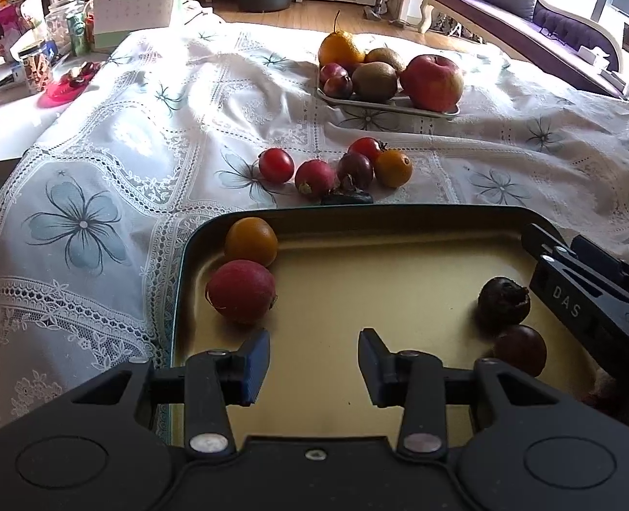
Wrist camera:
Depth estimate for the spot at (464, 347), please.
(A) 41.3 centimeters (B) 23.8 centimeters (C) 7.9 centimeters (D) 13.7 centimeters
B
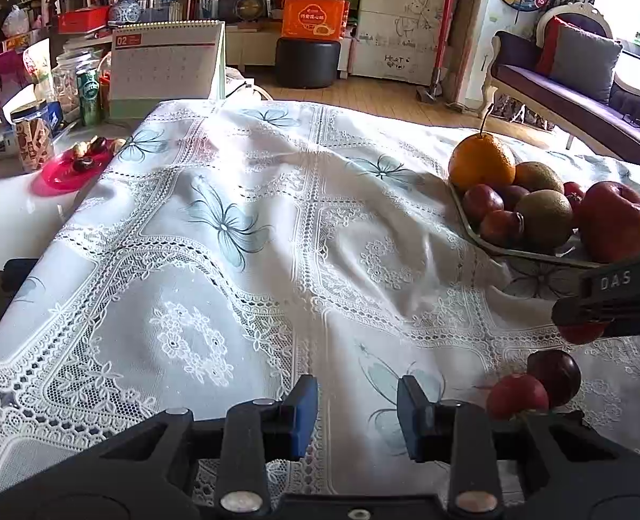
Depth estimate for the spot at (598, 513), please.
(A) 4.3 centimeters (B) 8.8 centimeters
A
